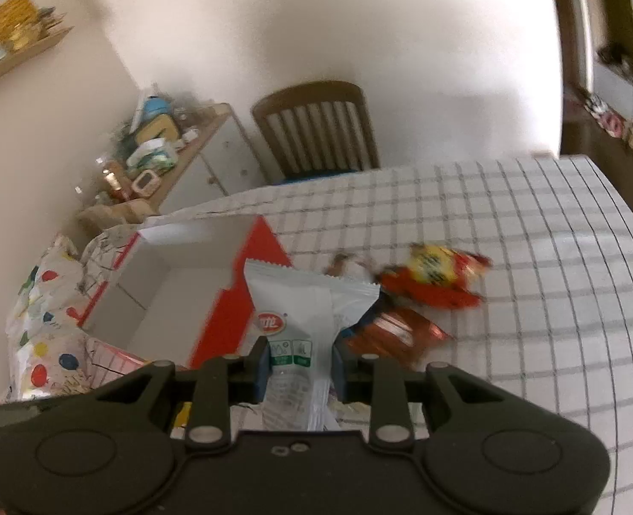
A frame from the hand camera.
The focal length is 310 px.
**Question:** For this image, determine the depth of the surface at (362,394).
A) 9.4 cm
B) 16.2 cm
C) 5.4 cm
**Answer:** A

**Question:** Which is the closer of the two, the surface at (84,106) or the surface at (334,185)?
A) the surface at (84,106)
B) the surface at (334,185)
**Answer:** B

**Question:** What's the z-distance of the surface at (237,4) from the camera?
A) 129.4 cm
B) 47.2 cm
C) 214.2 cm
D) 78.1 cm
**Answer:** D

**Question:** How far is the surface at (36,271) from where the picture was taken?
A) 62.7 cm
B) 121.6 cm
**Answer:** A

